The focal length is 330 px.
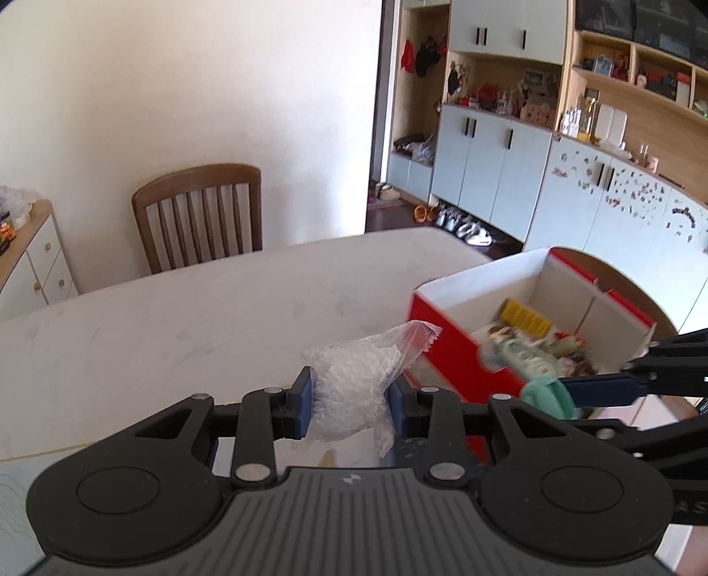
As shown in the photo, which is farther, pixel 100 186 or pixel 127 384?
pixel 100 186

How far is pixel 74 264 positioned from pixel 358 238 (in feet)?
3.476

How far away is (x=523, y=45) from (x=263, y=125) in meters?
1.801

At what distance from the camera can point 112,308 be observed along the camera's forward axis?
0.426 metres

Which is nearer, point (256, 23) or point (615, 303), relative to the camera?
point (615, 303)

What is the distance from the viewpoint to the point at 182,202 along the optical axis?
3.271 ft

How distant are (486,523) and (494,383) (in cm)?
23.6

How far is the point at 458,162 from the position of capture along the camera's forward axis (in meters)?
2.348

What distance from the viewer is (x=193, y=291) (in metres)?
0.478

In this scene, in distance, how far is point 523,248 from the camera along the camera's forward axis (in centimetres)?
208.6

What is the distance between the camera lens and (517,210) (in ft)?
6.628

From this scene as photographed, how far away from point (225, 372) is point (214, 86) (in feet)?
3.247

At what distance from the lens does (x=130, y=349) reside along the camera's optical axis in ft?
1.203

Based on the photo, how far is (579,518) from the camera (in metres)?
0.037

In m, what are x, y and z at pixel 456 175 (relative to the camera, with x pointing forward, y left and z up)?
(2.405, -0.837, 0.942)

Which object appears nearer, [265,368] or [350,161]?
[265,368]

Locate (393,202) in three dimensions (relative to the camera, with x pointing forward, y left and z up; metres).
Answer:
(2.947, -0.393, 0.848)

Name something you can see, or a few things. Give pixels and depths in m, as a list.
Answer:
- sharpener (547, 398): 0.140 m
- red box (447, 350): 0.301 m
- marble table (199, 328): 0.414 m
